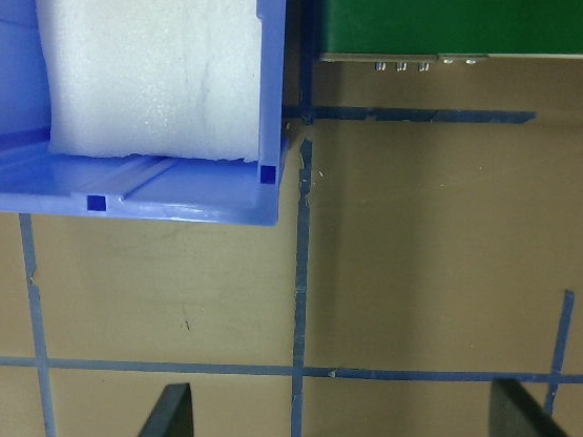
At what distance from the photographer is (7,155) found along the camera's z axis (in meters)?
0.341

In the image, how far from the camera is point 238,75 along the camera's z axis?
363 mm

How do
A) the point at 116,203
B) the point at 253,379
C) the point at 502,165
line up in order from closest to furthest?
the point at 116,203
the point at 502,165
the point at 253,379

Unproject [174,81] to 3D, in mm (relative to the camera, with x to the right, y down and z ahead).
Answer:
(-88, -103, 366)

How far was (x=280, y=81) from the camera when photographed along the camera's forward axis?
0.257 m

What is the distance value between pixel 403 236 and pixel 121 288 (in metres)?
0.254

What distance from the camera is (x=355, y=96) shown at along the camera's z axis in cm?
38.2

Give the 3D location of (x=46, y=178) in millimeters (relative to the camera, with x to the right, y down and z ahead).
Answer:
(-158, -26, 316)

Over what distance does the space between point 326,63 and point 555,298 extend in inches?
11.27

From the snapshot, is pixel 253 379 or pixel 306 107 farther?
pixel 253 379

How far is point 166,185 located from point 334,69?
162 mm

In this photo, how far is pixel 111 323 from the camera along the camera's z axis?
44.9cm

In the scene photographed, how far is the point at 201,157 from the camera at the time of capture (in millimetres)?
378

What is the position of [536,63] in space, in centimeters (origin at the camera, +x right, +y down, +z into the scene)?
(18.8, -11.9, 36.9)

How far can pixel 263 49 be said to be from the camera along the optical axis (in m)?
0.254

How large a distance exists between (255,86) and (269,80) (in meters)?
0.111

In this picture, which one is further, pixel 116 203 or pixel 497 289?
pixel 497 289

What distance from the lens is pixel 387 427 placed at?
0.471 meters

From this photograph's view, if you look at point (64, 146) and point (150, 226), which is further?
point (150, 226)

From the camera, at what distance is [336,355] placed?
0.450 metres

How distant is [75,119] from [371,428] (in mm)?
384

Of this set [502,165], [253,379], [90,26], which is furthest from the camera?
[253,379]

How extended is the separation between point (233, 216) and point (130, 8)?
19.1cm
